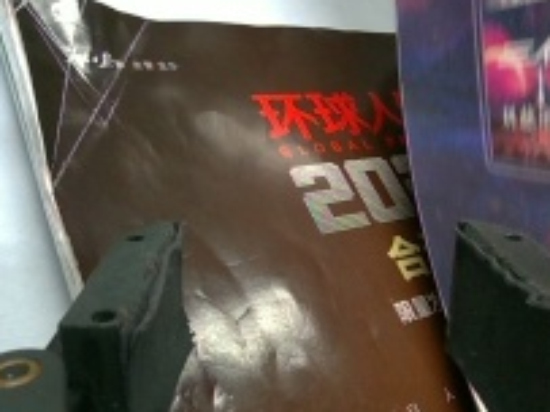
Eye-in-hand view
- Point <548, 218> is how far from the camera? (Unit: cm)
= 17.0
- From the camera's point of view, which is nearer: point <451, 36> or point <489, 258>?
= point <489, 258>
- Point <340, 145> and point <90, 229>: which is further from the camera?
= point <340, 145>
